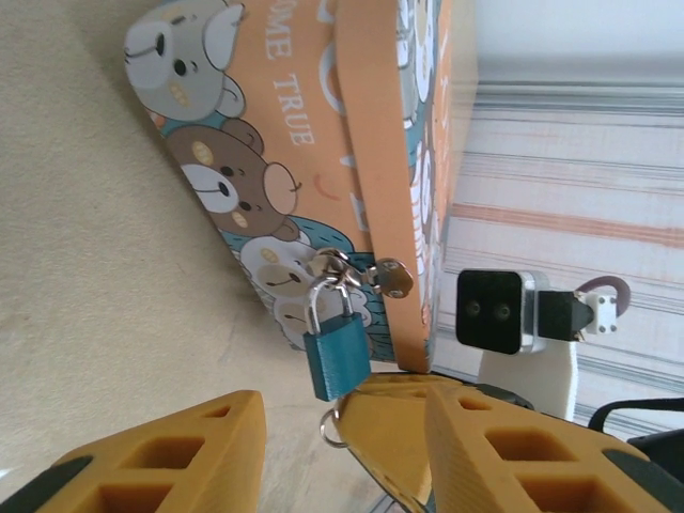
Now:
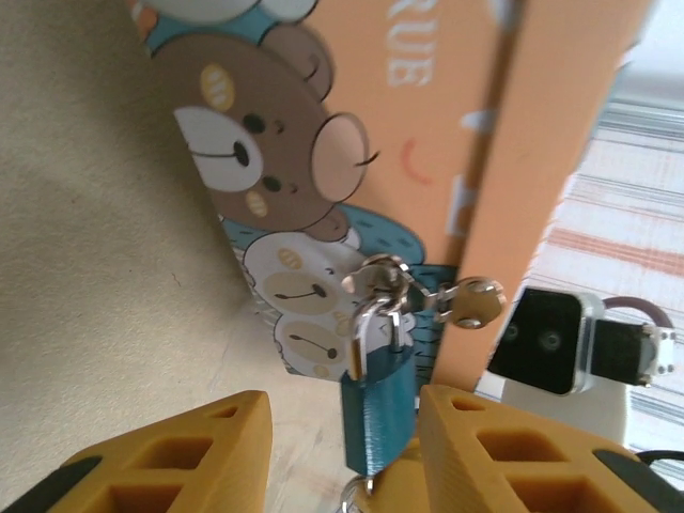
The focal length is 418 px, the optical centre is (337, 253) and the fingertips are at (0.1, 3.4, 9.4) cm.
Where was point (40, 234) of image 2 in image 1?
[74, 231]
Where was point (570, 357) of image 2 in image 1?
[517, 323]
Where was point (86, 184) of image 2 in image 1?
[103, 194]
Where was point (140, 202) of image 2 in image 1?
[146, 207]
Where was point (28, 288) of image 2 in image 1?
[68, 270]
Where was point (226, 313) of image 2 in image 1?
[227, 299]
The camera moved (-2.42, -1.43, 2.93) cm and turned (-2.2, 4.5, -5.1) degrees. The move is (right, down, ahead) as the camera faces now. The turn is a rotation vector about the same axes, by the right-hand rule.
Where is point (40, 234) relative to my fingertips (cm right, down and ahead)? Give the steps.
Match in image 1: (74, 231)
Lens distortion: small
Corrected for the turn = (74, 231) rotated by (2.2, -4.5, 5.1) degrees = (29, 187)
Disparity in y = 187 - 234 = -47 px
Pixels from centre = 187 - 253 = -66 px
Depth = (focal length · move down - pixels from centre · move ahead) / disparity = (418 · (-1.43) - (-66) · 2.93) / (-47) = (-597.74 - (-193.38)) / (-47) = -404.36 / (-47) = 8.6 cm
Right of the camera = (x - centre x) · depth / focal length = (40 - 337) · 8.6 / 418 = -6.1 cm
Down from the camera = (y - centre y) · depth / focal length = (234 - 253) · 8.6 / 418 = -0.4 cm
Offset = (right, down, depth) - fingertips = (-6.1, -0.4, 8.6) - (0.1, 3.4, 9.4) = (-6.2, -3.8, -0.8) cm
Between the fingers? no
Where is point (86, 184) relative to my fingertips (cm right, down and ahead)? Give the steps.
Match in image 1: (103, 194)
Lens distortion: small
Corrected for the turn = (103, 194) rotated by (2.2, -4.5, 5.1) degrees = (63, 151)
Disparity in y = 151 - 184 = -33 px
Pixels from centre = 151 - 253 = -102 px
Depth = (focal length · move down - pixels from centre · move ahead) / disparity = (418 · (-1.43) - (-102) · 2.93) / (-33) = (-597.74 - (-298.86)) / (-33) = -298.88 / (-33) = 9.1 cm
Right of the camera = (x - centre x) · depth / focal length = (86 - 337) · 9.1 / 418 = -5.5 cm
Down from the camera = (y - centre y) · depth / focal length = (184 - 253) · 9.1 / 418 = -1.5 cm
Offset = (right, down, depth) - fingertips = (-5.5, -1.5, 9.1) - (0.1, 3.4, 9.4) = (-5.6, -4.9, -0.3) cm
Between the fingers? no
